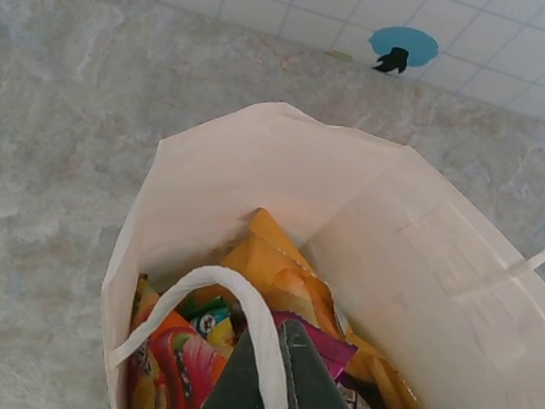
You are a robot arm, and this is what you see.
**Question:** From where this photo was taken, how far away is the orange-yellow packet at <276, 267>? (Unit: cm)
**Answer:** The depth is 28.5 cm.

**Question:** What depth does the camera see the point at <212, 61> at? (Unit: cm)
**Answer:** 53.2 cm from the camera.

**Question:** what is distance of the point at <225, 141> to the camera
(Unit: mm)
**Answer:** 208 mm from the camera.

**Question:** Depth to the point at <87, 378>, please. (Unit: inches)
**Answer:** It's 14.4 in away.

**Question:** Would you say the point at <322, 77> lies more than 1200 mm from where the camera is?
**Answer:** nope

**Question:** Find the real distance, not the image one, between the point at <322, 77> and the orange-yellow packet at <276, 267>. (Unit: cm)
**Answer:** My estimate is 34.9 cm.

